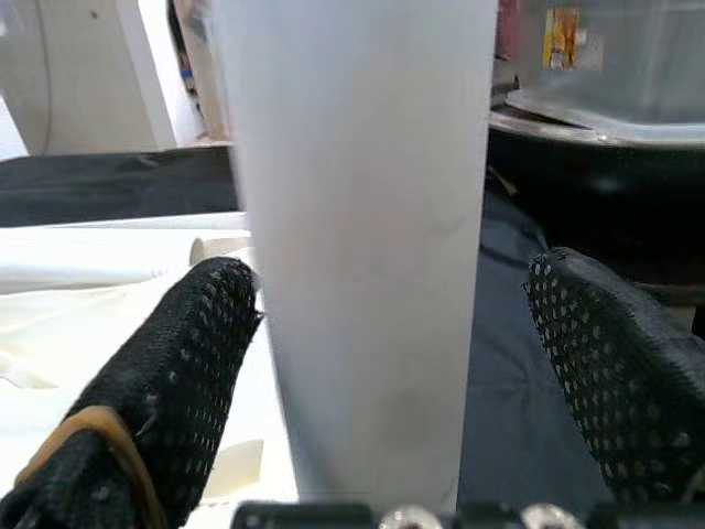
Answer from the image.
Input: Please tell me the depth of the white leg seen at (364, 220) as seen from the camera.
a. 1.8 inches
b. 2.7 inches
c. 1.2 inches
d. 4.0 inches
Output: b
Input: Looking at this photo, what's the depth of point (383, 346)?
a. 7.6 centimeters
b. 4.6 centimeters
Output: a
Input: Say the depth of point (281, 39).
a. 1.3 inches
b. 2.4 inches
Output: b
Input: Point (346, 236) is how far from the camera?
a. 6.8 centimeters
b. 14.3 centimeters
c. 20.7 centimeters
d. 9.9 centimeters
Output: a
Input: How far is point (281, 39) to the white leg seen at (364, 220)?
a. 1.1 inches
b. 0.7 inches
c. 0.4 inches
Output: a
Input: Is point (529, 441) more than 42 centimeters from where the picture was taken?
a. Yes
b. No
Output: b
